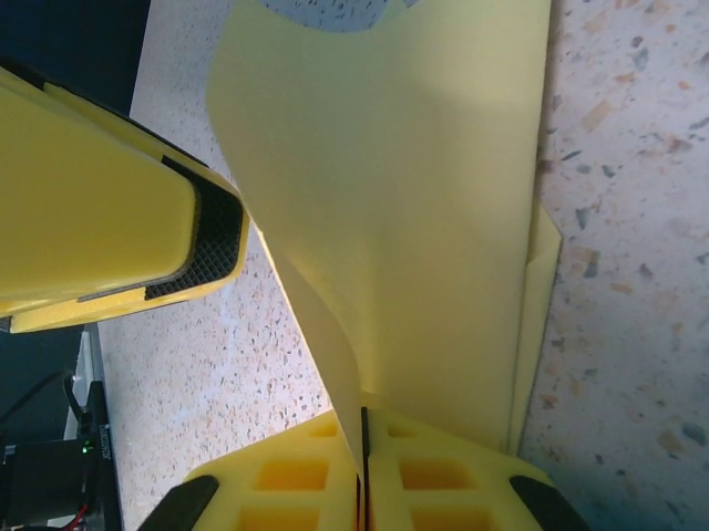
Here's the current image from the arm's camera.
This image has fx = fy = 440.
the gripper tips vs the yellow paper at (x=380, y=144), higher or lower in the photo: lower
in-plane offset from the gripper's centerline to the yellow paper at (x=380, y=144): 0.004 m right, 0.053 m up
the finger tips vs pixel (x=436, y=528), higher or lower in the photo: higher
